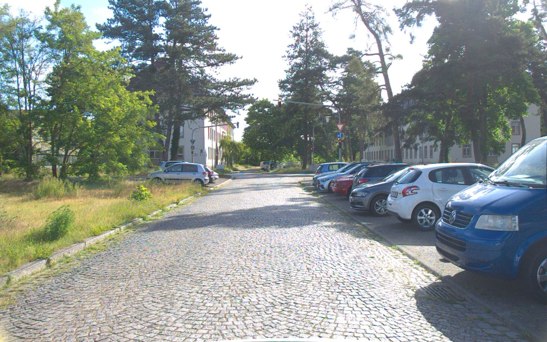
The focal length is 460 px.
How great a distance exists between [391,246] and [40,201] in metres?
14.6

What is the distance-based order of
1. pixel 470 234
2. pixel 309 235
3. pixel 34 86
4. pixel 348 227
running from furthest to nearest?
pixel 34 86, pixel 348 227, pixel 309 235, pixel 470 234

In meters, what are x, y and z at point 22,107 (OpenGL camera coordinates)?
(-14.61, 3.29, -26.30)

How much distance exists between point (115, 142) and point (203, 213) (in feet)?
45.8

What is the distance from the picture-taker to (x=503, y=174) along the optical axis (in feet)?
22.1

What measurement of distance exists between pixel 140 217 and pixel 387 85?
126 ft

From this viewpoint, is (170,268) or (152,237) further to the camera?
(152,237)

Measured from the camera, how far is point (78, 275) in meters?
6.67

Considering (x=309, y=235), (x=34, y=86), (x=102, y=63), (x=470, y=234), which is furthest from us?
(x=34, y=86)

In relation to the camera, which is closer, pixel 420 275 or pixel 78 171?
pixel 420 275

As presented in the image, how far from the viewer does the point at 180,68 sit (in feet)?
143

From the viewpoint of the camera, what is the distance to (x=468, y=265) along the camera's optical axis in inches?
224

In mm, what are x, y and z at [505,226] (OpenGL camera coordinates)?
(2673, -653, -5411)

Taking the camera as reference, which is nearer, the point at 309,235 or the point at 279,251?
the point at 279,251

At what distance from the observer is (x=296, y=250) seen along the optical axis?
26.1 feet

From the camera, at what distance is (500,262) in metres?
5.22

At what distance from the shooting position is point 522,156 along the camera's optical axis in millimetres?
6699

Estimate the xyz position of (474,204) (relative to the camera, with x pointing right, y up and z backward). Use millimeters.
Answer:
(2473, -434, -5796)

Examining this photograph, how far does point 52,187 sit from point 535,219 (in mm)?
18451

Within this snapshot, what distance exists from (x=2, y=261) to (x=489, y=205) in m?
6.90

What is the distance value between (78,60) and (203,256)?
23.8 metres

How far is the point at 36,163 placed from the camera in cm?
2686

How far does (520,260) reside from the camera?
5190 mm
